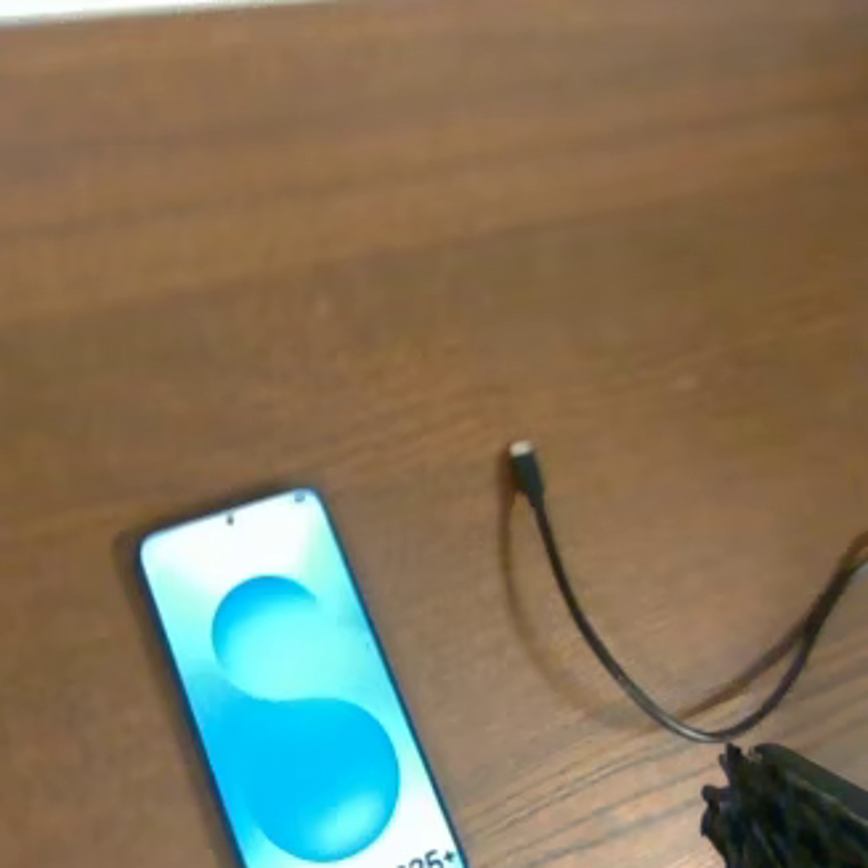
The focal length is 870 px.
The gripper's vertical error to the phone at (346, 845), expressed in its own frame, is 17.2 cm down.
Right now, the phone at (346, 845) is 22.2 cm from the gripper tips.
